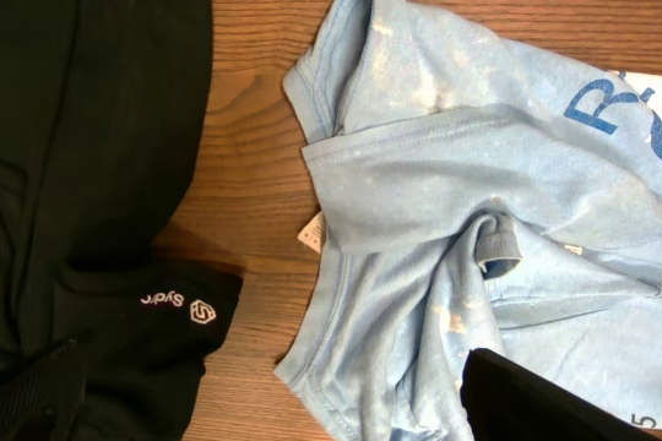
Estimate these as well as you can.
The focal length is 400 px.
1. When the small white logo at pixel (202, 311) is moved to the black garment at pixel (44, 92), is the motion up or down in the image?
Up.
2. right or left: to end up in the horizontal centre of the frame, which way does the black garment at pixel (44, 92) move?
Right.
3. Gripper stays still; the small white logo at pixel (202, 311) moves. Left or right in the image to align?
Right.
